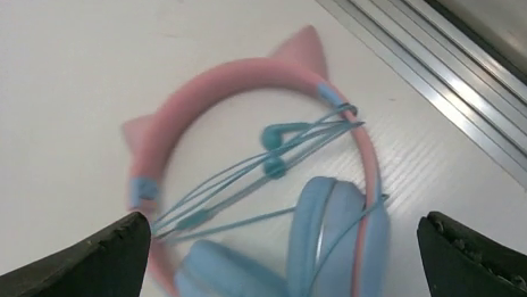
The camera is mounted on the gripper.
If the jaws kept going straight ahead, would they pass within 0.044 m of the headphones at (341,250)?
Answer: no
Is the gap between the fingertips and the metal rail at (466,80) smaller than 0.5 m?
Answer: yes
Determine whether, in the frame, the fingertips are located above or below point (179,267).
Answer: above
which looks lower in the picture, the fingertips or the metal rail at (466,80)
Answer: the fingertips
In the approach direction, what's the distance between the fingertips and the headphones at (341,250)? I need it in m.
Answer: 0.037 m
